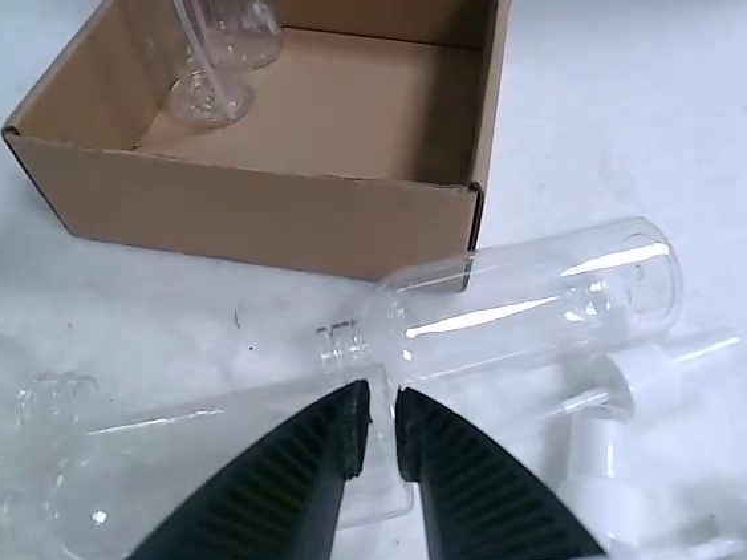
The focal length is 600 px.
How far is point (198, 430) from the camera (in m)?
0.184
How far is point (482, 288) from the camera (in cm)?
21.5
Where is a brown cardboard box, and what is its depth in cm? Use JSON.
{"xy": [321, 211], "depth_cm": 18.7}
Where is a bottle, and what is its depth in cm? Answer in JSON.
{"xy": [599, 288], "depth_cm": 21.9}
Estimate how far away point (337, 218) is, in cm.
18.9
